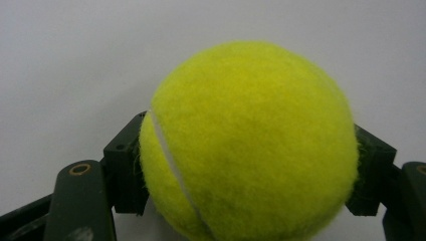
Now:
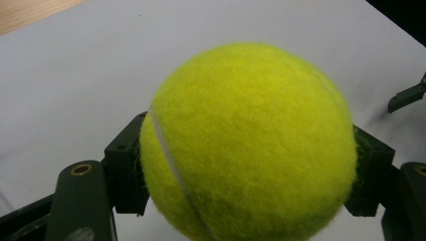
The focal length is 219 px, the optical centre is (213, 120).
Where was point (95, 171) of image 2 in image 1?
on the gripper
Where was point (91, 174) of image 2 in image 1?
on the gripper
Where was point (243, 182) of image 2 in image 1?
moved
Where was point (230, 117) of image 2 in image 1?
moved
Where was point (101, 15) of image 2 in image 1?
out of view
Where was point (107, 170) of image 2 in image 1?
on the gripper
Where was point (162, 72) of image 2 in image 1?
[118, 80]
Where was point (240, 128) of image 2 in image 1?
moved
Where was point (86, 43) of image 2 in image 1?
out of view
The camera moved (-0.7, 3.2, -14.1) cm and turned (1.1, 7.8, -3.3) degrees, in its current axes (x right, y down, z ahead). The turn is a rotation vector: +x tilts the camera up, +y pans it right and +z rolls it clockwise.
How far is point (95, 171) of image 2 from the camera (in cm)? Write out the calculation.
In image 1: it moves with the camera, so can't triangulate
Estimated depth ≈ 6.9 cm
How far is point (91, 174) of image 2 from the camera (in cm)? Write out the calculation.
In image 1: it moves with the camera, so can't triangulate
Estimated depth ≈ 6.7 cm
